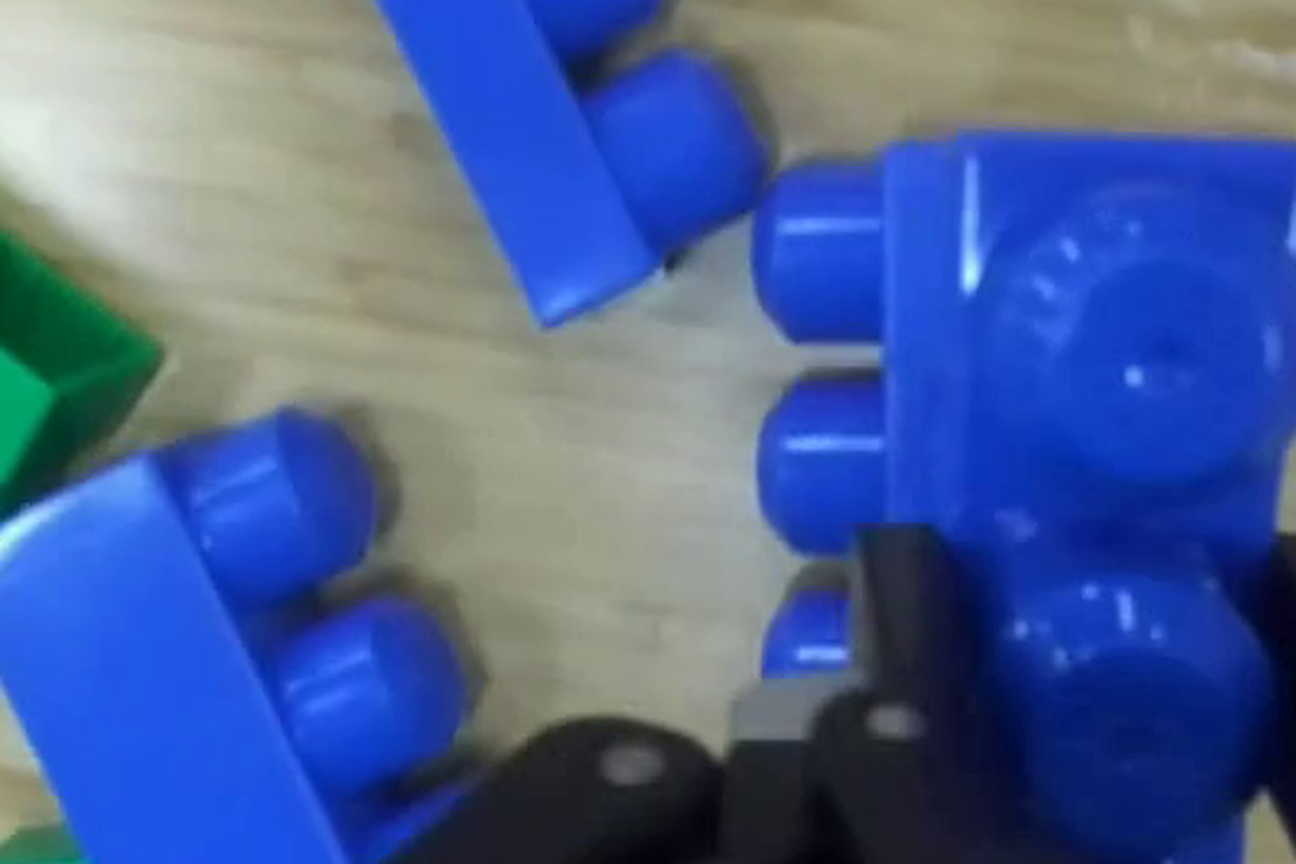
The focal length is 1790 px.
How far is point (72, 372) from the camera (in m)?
0.29
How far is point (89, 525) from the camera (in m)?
0.27
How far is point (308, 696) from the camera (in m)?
0.27
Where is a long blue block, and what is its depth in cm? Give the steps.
Location: (230, 726)
Edge pixels: (54, 791), (422, 611)
Apparent size = sqrt((422 - 54)**2 + (791 - 611)**2) = 410 px
True size ~ 6.0 cm
Depth = focal length * true size / apparent size = 1790 * 6.0 / 410 = 26.2 cm
